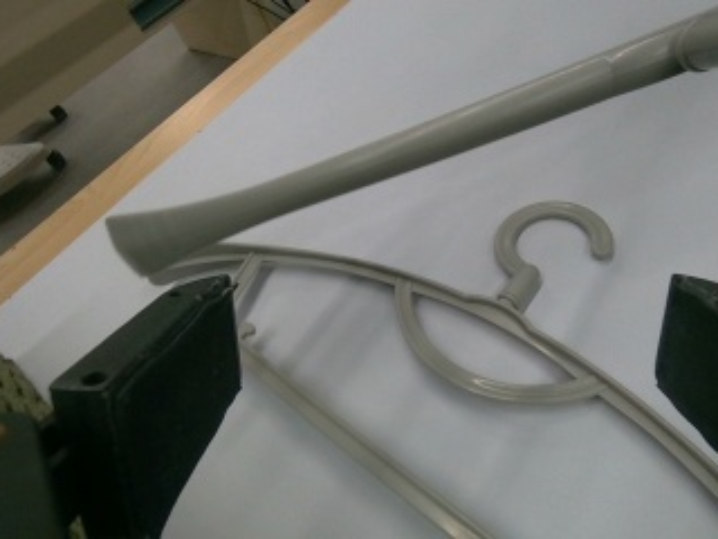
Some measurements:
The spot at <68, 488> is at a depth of 6.3 cm.
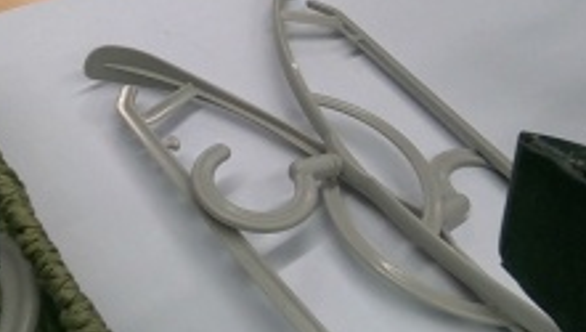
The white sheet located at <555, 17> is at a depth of 52.3 cm.
